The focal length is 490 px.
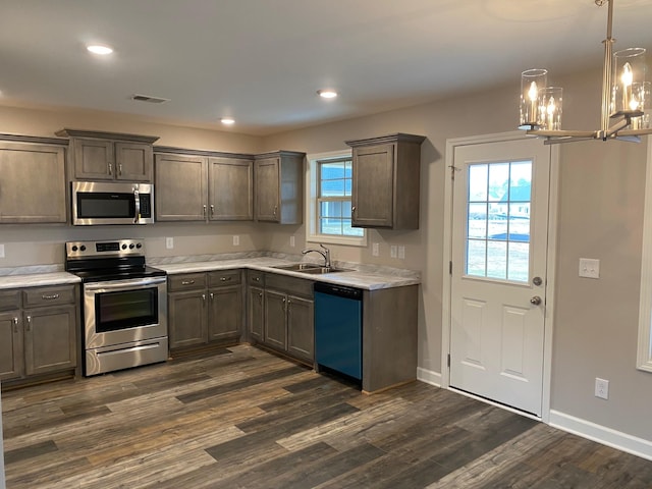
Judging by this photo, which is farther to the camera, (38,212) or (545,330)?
(38,212)

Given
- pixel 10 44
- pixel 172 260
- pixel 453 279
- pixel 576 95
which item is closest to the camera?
pixel 10 44

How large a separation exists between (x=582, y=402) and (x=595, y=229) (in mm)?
1175

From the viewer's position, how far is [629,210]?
3047 millimetres

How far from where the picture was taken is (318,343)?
451cm

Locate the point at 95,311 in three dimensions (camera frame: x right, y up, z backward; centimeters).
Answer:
(-207, -60, -442)

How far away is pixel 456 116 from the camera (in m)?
4.03

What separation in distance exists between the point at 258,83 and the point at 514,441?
121 inches

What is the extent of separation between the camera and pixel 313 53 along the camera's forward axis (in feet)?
9.71

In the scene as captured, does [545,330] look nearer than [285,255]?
Yes

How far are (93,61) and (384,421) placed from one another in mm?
3116

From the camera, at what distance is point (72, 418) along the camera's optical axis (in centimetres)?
359

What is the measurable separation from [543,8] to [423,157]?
80.1 inches

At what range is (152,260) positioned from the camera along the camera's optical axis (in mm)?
5414

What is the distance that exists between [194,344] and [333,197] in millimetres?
2149

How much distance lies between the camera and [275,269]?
198 inches

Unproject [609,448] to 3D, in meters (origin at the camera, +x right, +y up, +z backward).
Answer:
(1.81, -1.31, -3.15)

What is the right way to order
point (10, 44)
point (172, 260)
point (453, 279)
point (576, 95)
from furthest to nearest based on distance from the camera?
1. point (172, 260)
2. point (453, 279)
3. point (576, 95)
4. point (10, 44)

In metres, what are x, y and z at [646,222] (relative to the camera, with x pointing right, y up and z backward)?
(1.93, 0.13, -2.97)

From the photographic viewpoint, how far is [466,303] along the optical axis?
402cm

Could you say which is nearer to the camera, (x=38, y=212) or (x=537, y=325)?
(x=537, y=325)

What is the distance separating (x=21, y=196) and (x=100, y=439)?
2377 millimetres

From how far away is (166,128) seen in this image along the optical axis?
5453mm
